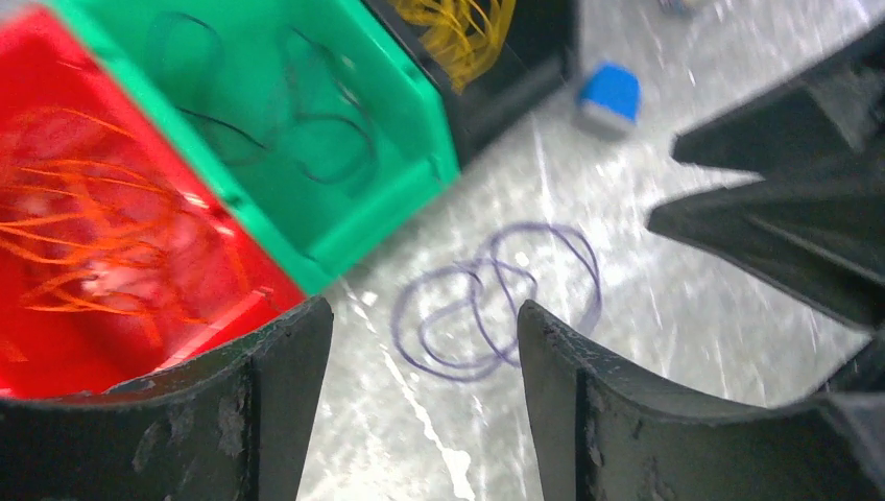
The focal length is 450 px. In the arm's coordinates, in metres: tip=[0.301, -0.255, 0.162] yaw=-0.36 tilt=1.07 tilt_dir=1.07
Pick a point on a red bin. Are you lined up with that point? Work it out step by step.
Red bin: at (157, 334)
Going straight down, the gripper lands at: (375, 315)
Gap right in the picture ≈ -0.128 m
Gap up in the picture ≈ -0.013 m
Picture right, in the arm's axes = (cos(yaw), sin(yaw)) = (cos(-0.36), sin(-0.36)) = (0.936, -0.352)
Picture up, in the arm's axes = (-sin(yaw), cos(yaw)) = (0.352, 0.936)
Move = gap right × picture right + gap up × picture up = -0.128 × (0.936, -0.352) + (-0.013) × (0.352, 0.936) = (-0.124, 0.033) m
Target = tip + move = (0.301, -0.255) + (-0.124, 0.033) = (0.177, -0.222) m
Length of the move = √((-0.124)² + 0.033²) = 0.128 m
Lined up (within 0.02 m)? 0.128 ≥ 0.02, so no
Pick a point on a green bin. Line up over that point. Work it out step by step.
Green bin: at (365, 224)
Going straight down, the gripper lands at: (375, 315)
Gap right in the picture ≈ -0.011 m
Gap up in the picture ≈ 0.050 m
Picture right, in the arm's axes = (cos(yaw), sin(yaw)) = (cos(-0.36), sin(-0.36)) = (0.936, -0.352)
Picture up, in the arm's axes = (-sin(yaw), cos(yaw)) = (0.352, 0.936)
Move = gap right × picture right + gap up × picture up = -0.011 × (0.936, -0.352) + 0.050 × (0.352, 0.936) = (0.007, 0.051) m
Target = tip + move = (0.301, -0.255) + (0.007, 0.051) = (0.308, -0.204) m
Length of the move = √(0.007² + 0.051²) = 0.051 m
Already lined up (within 0.02 m)? 0.051 ≥ 0.02, so no
